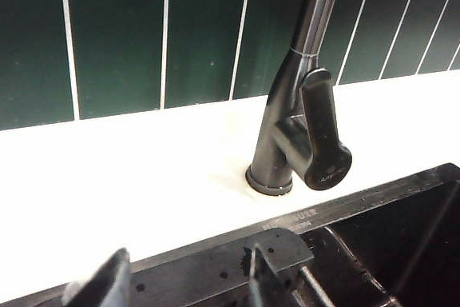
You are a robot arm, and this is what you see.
Q: How much left-right adjustment before the fingers are lined up with the faucet @ [299, 142]? Answer in metres.
A: right 0.068 m
Q: Give the along-axis distance from the fingertip plane to the faucet @ [299, 142]. Answer in metres.
A: 0.183 m
